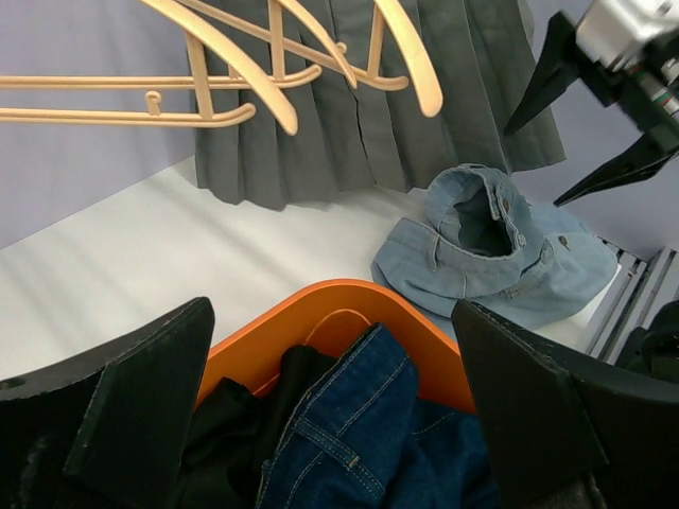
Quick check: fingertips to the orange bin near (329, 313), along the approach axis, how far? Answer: Something like 0.154m.
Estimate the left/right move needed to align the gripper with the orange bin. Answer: From here, 0.011m to the left.
